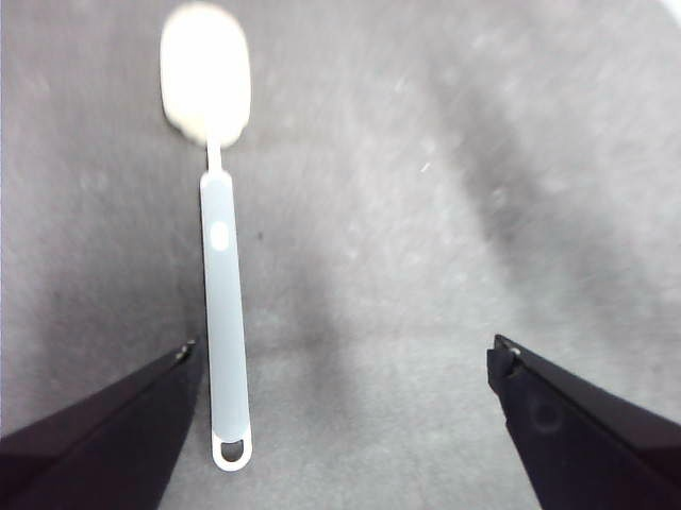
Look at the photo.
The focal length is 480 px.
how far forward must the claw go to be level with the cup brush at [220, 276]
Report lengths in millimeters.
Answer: Roughly 129 millimeters ahead of the tips.
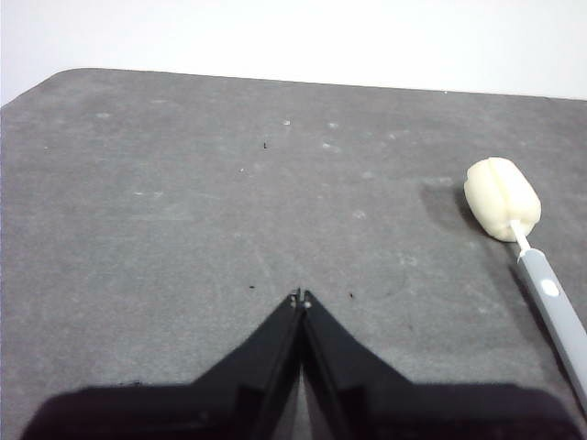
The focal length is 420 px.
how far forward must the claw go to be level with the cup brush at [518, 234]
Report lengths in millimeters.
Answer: Roughly 203 millimeters ahead of the tips.
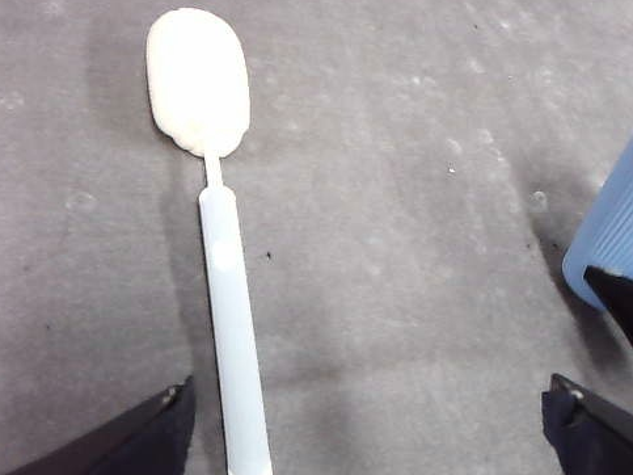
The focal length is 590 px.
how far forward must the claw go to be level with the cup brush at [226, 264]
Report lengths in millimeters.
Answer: Roughly 166 millimeters ahead of the tips.
